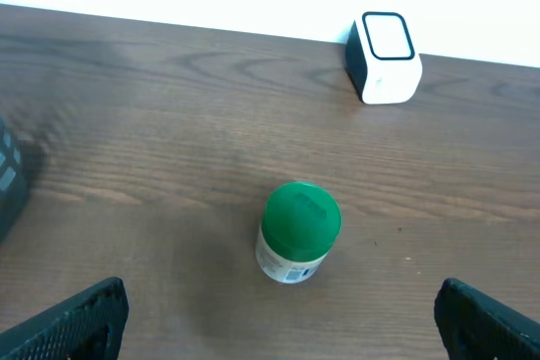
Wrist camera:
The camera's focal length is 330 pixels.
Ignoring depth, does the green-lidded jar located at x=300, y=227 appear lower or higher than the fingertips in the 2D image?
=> higher
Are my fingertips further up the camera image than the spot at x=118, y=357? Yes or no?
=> yes
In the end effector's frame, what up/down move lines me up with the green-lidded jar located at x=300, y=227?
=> 0.079 m down
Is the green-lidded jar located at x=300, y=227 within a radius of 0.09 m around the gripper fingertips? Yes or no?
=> no
